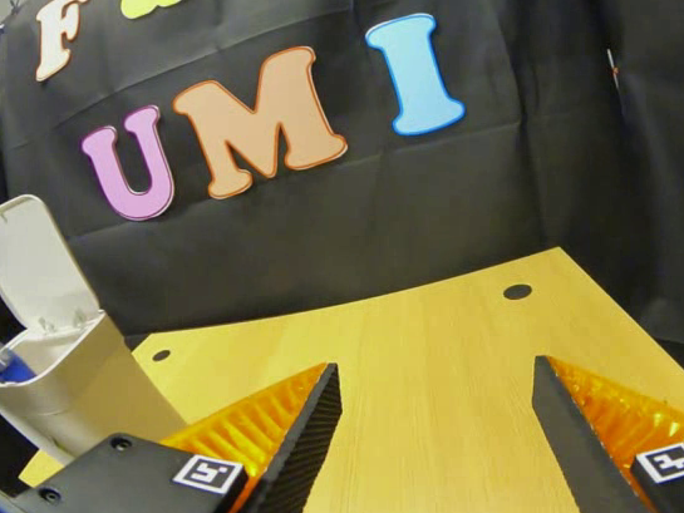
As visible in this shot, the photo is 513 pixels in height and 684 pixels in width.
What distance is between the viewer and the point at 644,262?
2.807 feet

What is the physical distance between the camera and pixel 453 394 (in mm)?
488

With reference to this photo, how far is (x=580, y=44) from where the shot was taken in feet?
2.31

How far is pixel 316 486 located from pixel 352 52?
888 millimetres

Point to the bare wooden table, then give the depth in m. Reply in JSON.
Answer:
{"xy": [432, 460], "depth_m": 0.389}

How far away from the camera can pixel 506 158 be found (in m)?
0.80

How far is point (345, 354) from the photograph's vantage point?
0.69 m

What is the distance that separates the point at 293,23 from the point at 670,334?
1357 mm

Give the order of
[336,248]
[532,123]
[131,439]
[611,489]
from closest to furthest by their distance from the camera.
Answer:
[611,489] < [131,439] < [532,123] < [336,248]

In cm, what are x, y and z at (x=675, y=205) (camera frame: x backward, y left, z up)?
(-69.8, -74.1, 12.0)

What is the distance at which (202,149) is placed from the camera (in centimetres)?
92.1

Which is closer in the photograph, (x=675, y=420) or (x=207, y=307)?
(x=675, y=420)

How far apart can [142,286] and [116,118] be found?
0.52m

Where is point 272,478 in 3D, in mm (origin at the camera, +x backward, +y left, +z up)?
(-88, 20, -63)

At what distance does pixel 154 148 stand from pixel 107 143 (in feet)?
0.57

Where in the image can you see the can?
(3, 361)

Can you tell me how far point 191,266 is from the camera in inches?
40.31

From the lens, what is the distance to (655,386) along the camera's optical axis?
33.6 cm

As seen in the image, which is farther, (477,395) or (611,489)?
(477,395)
